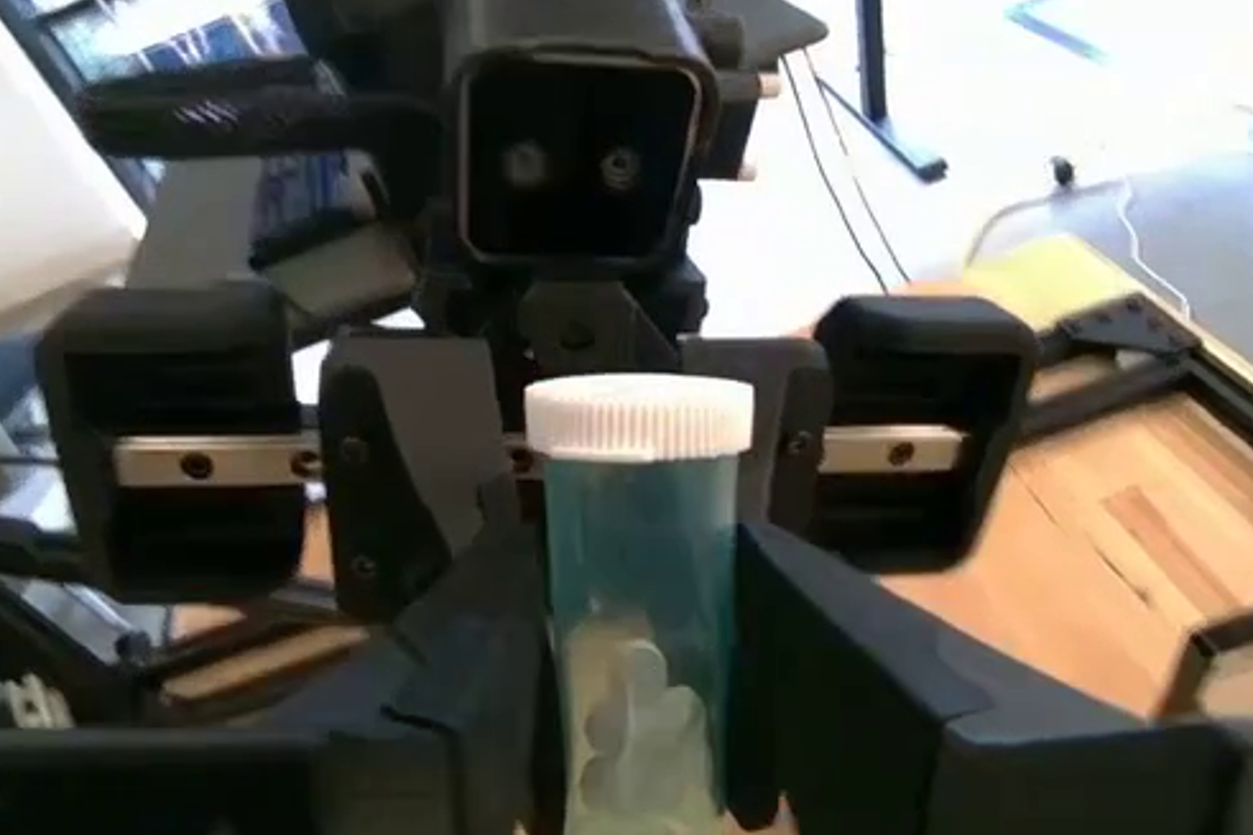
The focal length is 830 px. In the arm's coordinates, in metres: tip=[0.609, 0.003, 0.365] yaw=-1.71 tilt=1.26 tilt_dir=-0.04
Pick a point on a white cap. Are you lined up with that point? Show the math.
White cap: pixel (636, 417)
Spot straight below the gripper: (650, 553)
Offset right in the picture ~ 0.005 m
Offset up in the picture ~ -0.003 m
Picture right, in the arm's axes = (cos(yaw), sin(yaw)) = (cos(-1.71), sin(-1.71)) = (-0.139, -0.990)
Picture up, in the arm's axes = (-sin(yaw), cos(yaw)) = (0.990, -0.139)
Move = offset right * picture right + offset up * picture up = 0.005 * (-0.139, -0.990) + (-0.003) * (0.990, -0.139) = (-0.004, -0.005) m
New position = tip + move = (0.609, 0.003) + (-0.004, -0.005) = (0.605, -0.002) m
Length of the move = sqrt((-0.004)**2 + (-0.005)**2) = 0.006 m
Lined up (within 0.02 m)? 0.006 < 0.02, so yes
